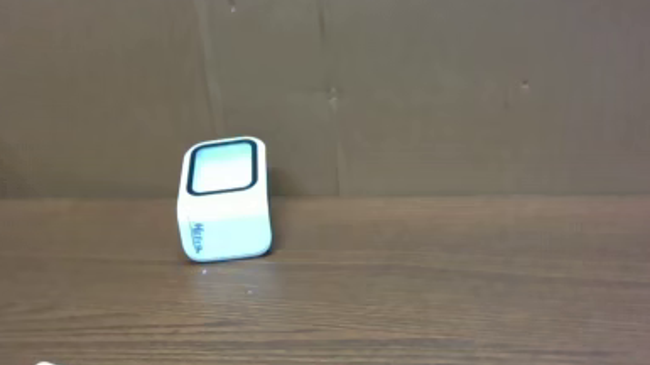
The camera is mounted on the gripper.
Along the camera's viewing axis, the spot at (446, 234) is 54.0 cm out.
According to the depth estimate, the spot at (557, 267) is 46.9 cm from the camera.
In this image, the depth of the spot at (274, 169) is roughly 66.6 cm.
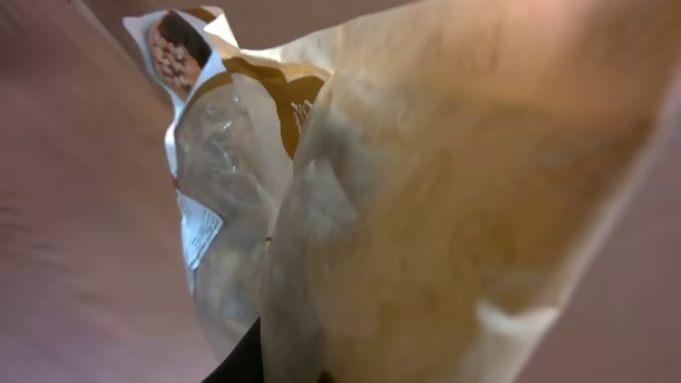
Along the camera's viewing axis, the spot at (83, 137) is 47.8 cm out.
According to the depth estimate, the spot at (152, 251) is 43.6 cm from the camera.
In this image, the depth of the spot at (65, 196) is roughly 42.3 cm.
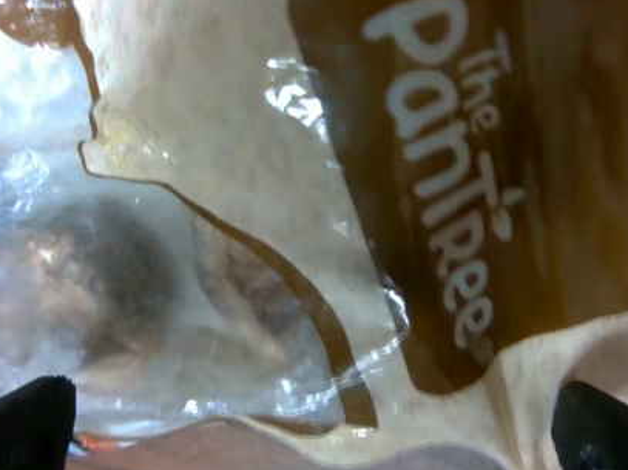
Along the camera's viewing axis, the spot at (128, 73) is 8.8 cm out.
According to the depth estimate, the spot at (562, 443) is 9.3 cm from the camera.
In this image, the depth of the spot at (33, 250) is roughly 11.0 cm.
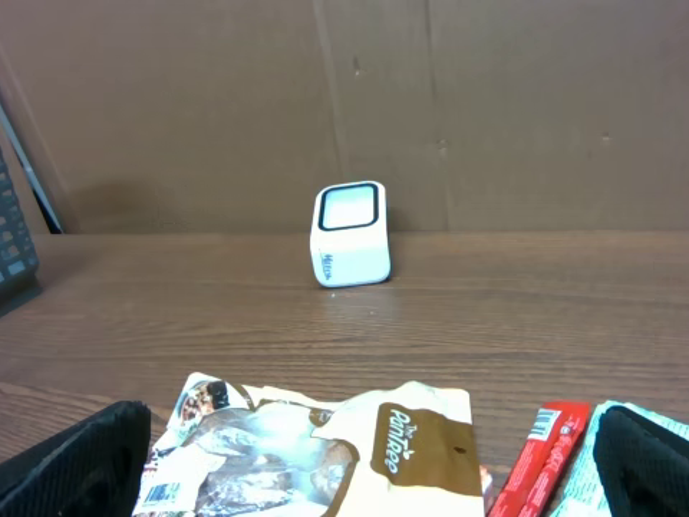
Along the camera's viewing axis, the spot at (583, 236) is 55.0 cm out.
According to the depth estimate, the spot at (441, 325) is 44.0 cm from the camera.
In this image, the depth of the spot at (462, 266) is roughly 53.6 cm.
